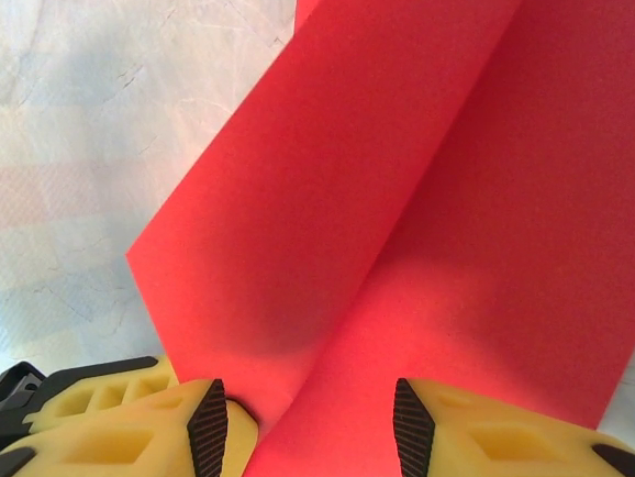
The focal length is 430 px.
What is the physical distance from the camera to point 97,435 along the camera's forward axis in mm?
68

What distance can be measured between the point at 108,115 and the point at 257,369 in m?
0.137

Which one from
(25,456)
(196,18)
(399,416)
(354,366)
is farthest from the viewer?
(196,18)

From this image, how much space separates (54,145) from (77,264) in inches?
2.59

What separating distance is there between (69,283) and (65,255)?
0.057ft

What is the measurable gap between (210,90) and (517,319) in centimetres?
11.4

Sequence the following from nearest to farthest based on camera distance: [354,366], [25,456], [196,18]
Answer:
[25,456]
[354,366]
[196,18]

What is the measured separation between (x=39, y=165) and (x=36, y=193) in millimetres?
21

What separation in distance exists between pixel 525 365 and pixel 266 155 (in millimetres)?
72

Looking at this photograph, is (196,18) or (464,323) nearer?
(464,323)

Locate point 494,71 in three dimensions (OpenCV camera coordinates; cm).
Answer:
(3.4, -3.2, 8.3)

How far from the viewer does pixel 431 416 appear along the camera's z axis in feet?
0.234

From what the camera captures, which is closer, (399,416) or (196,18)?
(399,416)

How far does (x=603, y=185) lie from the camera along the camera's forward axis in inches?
3.11

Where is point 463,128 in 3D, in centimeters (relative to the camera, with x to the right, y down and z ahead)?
(3.0, -2.2, 8.8)

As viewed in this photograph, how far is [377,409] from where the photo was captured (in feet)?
0.398

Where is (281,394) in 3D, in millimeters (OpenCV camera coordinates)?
(-10, 43, 119)

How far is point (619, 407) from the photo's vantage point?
90mm

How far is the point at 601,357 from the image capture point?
8.8cm

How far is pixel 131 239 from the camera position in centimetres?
19.5

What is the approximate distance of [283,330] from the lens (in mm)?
104

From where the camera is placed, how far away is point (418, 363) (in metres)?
0.111

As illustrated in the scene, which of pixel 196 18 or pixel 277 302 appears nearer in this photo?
pixel 277 302
